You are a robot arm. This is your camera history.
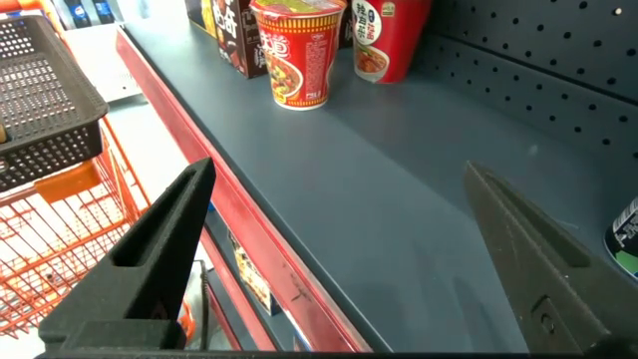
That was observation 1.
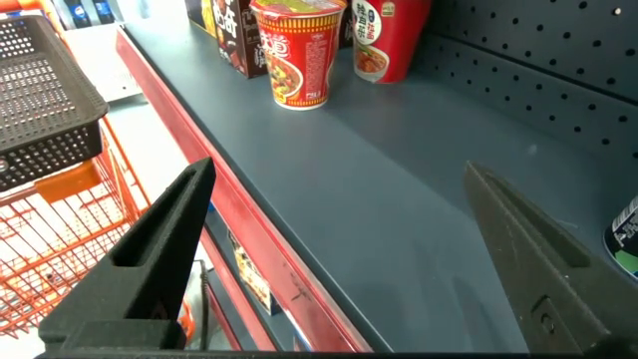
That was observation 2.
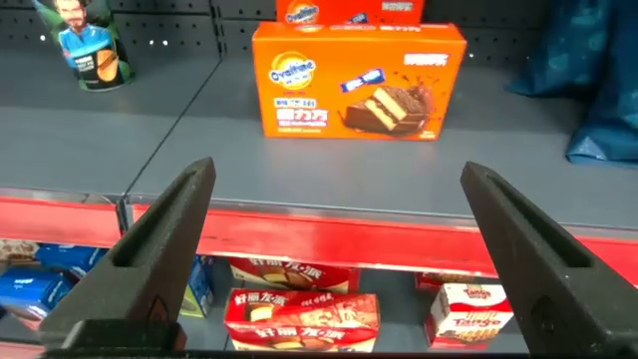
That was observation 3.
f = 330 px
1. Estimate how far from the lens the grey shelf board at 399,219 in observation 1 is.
271 mm
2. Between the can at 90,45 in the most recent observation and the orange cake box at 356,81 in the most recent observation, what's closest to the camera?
The orange cake box
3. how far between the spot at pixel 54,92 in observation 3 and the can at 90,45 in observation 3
96 mm
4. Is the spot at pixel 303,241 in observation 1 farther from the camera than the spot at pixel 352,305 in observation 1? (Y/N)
Y
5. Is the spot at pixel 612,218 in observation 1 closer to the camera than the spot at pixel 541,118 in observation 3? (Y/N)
Y
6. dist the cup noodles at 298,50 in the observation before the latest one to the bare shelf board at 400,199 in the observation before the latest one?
188 mm
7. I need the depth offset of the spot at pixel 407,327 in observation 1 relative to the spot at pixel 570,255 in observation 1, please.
129 mm
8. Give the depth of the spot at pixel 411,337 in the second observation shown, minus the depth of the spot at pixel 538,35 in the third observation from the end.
-139 mm
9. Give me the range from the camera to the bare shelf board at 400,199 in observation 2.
286 mm
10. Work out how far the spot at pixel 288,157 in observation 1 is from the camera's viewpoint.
328 mm
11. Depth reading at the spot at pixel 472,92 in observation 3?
419 mm
